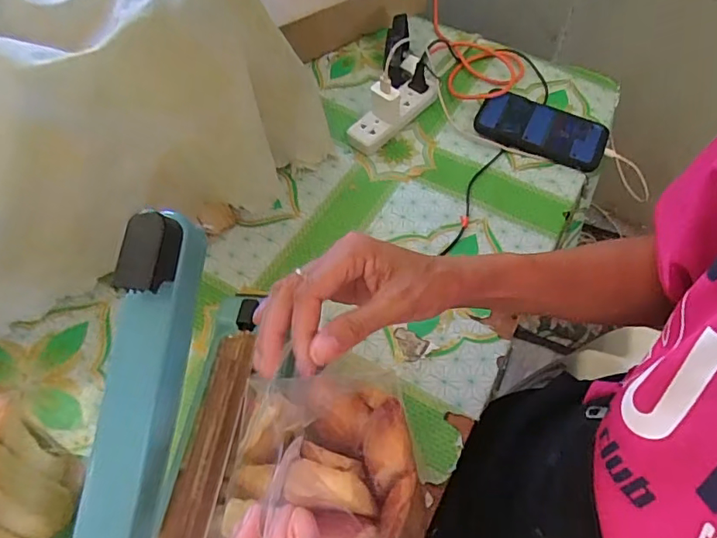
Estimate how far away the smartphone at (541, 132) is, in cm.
65.0
